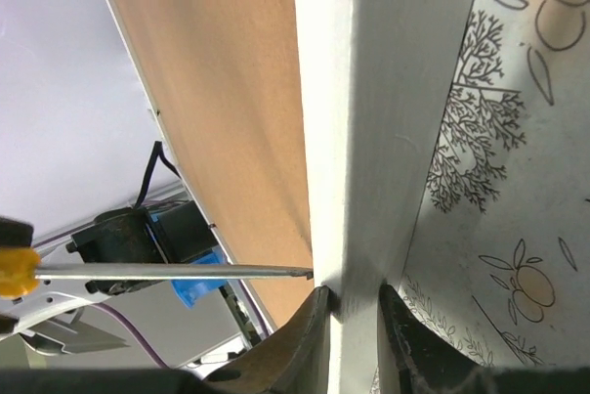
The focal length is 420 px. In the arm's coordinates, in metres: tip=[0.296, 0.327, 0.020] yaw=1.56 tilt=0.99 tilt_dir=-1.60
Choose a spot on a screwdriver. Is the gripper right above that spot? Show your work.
Screwdriver: at (6, 271)
Spot straight below the gripper: (389, 271)
Offset right in the image ≈ -0.041 m
Offset up in the image ≈ 0.031 m
Image right, in the arm's axes = (cos(yaw), sin(yaw)) = (cos(1.56), sin(1.56)) = (0.011, 1.000)
Image up, in the arm's axes = (-sin(yaw), cos(yaw)) = (-1.000, 0.011)
Move = offset right × image right + offset up × image up = -0.041 × (0.011, 1.000) + 0.031 × (-1.000, 0.011) = (-0.031, -0.041) m
Goal = tip + move = (0.296, 0.327) + (-0.031, -0.041) = (0.265, 0.286) m
Length of the move = √((-0.031)² + (-0.041)²) = 0.051 m
Lined up (within 0.02 m)? 0.051 ≥ 0.02, so no
